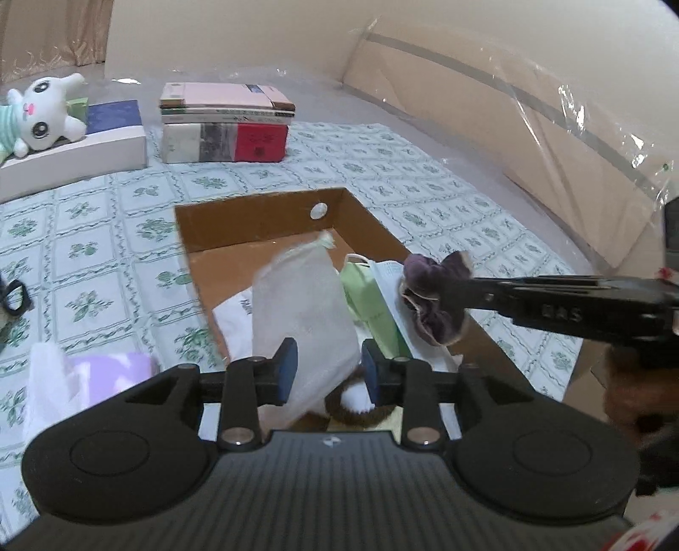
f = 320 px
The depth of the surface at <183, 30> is 89.6 centimeters.
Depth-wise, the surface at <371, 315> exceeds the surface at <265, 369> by 13.8 centimeters.
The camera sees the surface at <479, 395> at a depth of 7.3 centimeters.
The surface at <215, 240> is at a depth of 33.3 centimeters.
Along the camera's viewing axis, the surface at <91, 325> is 22.7 centimeters out.
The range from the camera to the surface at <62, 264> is 25.7 centimeters.
